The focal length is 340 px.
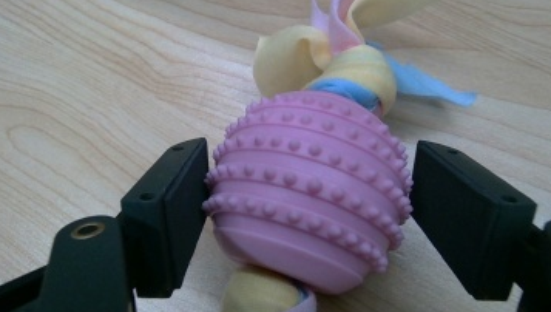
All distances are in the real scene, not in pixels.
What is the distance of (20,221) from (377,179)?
0.138 meters

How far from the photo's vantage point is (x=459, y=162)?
0.260ft

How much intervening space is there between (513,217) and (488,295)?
0.72 inches

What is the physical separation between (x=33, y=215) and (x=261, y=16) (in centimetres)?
13.0

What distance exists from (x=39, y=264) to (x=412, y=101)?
6.25 inches

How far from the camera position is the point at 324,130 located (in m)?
0.078

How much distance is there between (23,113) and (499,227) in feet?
0.604

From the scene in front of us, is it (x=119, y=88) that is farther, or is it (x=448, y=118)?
(x=119, y=88)

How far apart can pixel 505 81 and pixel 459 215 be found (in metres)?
0.095

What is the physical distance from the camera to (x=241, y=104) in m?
0.144

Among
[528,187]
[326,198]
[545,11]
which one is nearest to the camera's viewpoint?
[326,198]

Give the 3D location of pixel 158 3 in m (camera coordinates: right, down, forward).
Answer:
(-0.060, -0.078, 0.171)

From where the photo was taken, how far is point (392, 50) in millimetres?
148

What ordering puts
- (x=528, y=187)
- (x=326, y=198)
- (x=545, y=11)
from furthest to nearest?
(x=545, y=11)
(x=528, y=187)
(x=326, y=198)

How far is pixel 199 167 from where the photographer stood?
0.087 meters

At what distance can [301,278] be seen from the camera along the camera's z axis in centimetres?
7.5

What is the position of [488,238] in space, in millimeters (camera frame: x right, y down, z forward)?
(43, 17, 66)

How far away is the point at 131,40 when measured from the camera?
16.4 cm

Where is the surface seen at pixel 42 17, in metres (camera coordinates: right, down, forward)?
(-0.121, -0.072, 0.175)

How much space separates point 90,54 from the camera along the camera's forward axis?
0.534 ft

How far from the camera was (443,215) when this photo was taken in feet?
0.261

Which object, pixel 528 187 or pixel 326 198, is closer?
pixel 326 198
